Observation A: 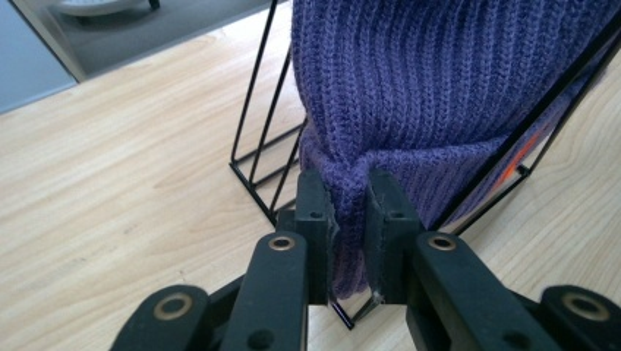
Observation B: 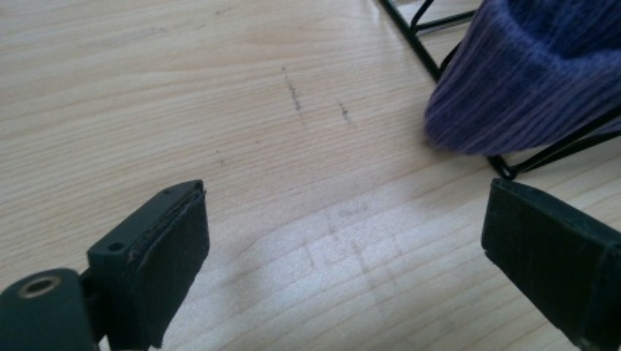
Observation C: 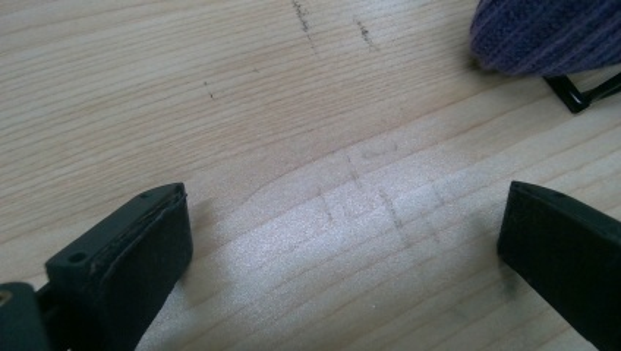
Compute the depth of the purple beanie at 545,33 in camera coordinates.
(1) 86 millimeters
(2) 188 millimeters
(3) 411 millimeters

(1)

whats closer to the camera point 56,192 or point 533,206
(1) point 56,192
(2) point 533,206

(2)

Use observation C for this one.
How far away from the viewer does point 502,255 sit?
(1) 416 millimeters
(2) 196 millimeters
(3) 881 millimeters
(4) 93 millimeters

(4)

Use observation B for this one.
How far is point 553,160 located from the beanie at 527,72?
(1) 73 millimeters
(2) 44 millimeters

(1)

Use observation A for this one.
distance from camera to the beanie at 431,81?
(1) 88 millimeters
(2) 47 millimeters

(1)

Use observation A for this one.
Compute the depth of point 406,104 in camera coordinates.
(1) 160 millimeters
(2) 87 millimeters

(2)

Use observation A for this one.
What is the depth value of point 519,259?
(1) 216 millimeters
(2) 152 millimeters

(1)

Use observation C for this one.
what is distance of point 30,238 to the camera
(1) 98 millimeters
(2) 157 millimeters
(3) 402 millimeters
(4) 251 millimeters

(1)

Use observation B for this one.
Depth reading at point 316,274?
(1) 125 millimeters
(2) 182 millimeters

(1)

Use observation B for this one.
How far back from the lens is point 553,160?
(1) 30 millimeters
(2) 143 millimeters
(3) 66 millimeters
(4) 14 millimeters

(2)

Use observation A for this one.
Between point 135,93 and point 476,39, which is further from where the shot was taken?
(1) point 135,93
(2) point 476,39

(1)

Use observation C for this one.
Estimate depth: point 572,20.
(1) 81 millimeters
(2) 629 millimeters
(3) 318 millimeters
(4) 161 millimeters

(1)

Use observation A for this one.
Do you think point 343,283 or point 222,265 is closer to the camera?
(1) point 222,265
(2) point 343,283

(2)

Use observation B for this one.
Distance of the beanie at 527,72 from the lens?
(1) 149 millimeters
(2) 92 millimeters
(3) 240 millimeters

(2)

